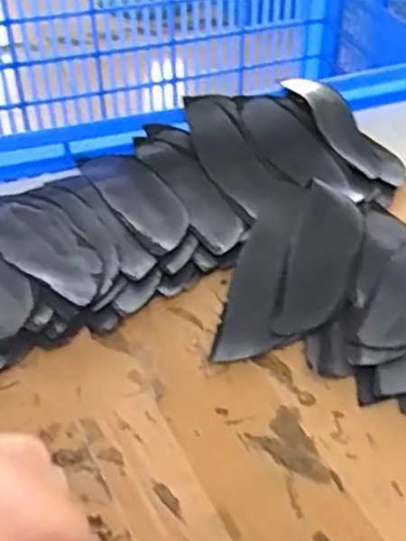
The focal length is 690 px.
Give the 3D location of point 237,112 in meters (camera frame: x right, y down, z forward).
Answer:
(0.029, -0.132, 0.566)

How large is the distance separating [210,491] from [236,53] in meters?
0.87

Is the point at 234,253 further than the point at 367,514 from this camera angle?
Yes

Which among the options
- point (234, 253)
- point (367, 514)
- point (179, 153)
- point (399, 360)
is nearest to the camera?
point (367, 514)

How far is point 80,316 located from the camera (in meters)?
0.43

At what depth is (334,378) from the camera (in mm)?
395

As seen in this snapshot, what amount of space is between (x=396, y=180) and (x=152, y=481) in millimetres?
305

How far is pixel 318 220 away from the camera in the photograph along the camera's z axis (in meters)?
0.47

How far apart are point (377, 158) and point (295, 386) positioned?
0.25 metres

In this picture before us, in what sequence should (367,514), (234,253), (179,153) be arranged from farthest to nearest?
(179,153) > (234,253) > (367,514)

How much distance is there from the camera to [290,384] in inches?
15.48

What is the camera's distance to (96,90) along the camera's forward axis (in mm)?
1051

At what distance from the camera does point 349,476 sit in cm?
35.4

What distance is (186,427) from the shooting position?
0.38 metres

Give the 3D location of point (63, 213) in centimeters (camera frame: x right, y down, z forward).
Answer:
(-9.9, -4.2, 50.2)

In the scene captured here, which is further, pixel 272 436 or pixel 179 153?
pixel 179 153

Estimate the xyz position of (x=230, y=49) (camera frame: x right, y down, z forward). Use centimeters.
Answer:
(4.4, -35.6, 108.4)

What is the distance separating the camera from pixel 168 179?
0.53 metres

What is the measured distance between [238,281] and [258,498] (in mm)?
142

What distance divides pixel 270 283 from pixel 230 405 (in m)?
0.09

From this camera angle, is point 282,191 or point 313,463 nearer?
point 313,463

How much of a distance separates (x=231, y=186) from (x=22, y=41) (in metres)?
0.59

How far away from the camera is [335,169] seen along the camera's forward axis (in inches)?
20.07
